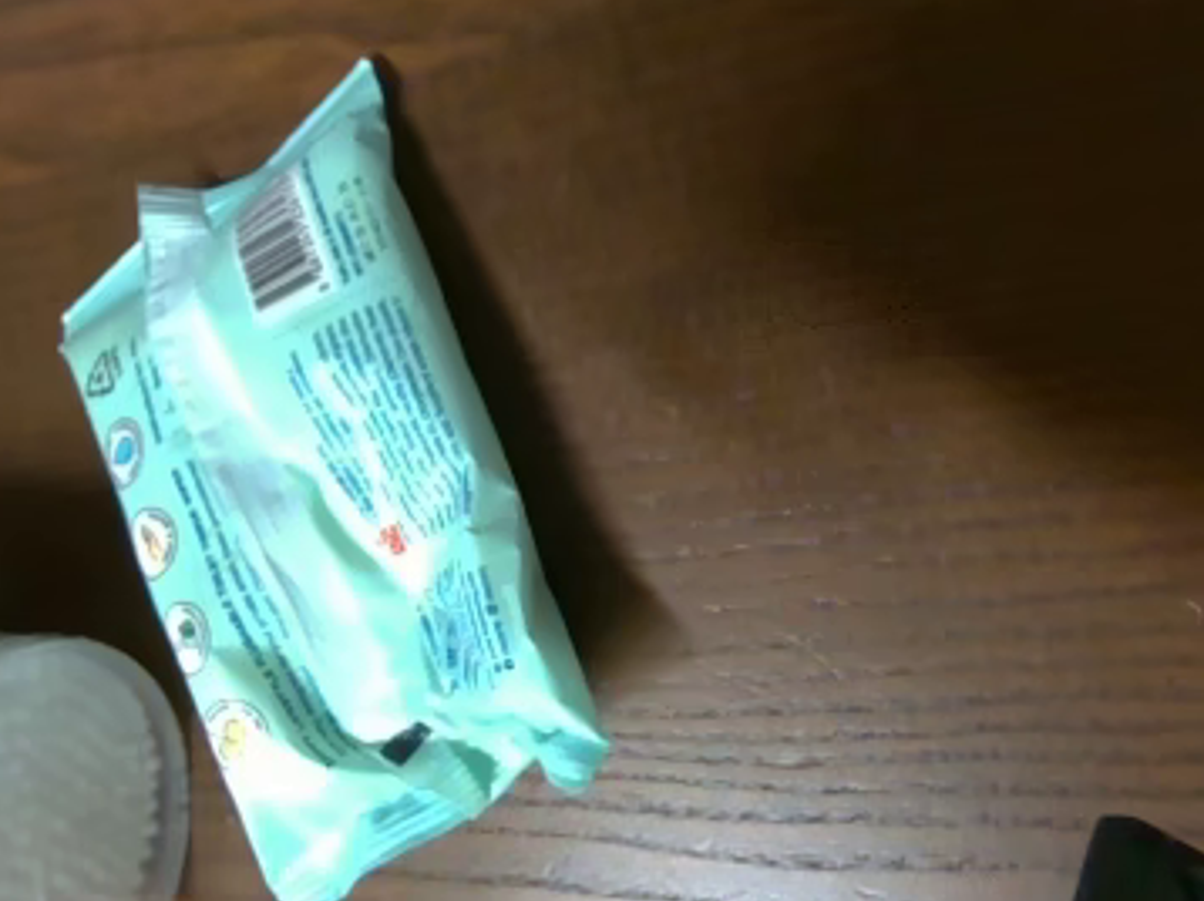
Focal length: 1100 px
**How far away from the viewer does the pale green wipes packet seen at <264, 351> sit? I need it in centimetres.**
Depth: 18.6 centimetres.

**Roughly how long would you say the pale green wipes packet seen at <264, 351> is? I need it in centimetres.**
I make the pale green wipes packet seen at <264, 351> about 12.6 centimetres.

